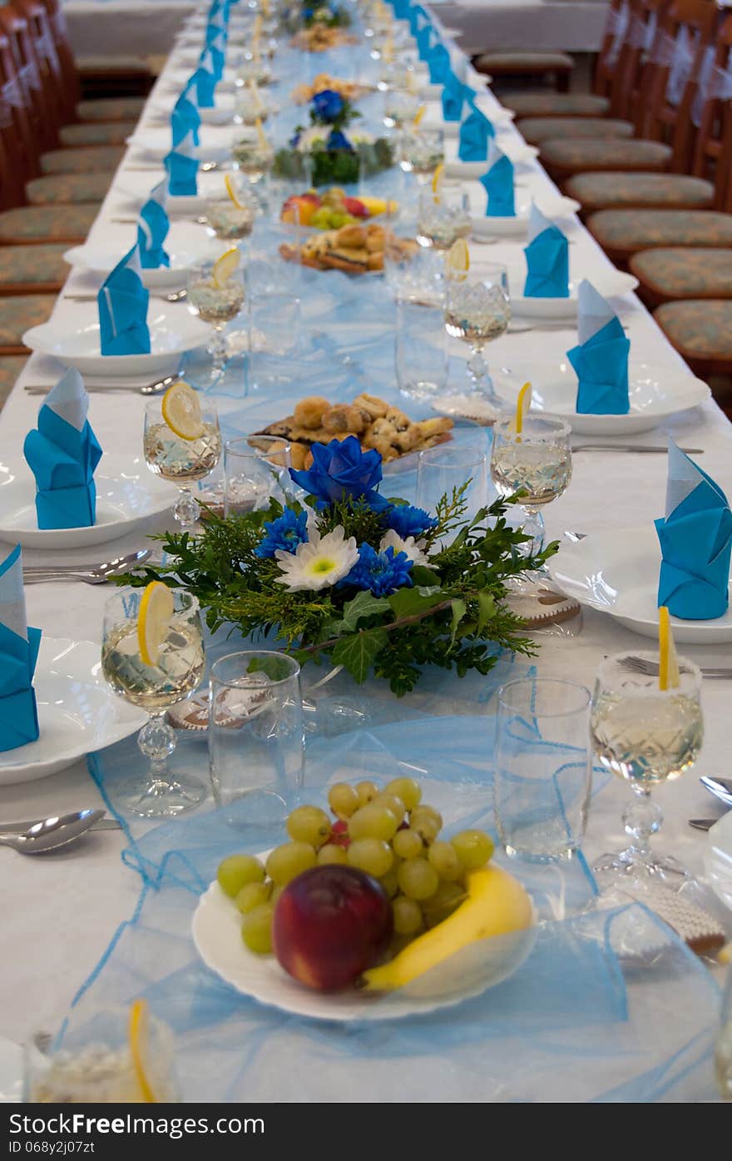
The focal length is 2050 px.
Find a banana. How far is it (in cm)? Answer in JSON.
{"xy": [459, 928], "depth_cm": 117.3}
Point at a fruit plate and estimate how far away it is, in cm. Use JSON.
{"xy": [350, 1001], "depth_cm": 117.5}
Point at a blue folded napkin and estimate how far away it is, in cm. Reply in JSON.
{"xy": [64, 456], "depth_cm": 181.7}
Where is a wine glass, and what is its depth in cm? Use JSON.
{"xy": [155, 696], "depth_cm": 140.0}
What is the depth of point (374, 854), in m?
1.17
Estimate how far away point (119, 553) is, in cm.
181.2
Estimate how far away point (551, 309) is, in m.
2.52
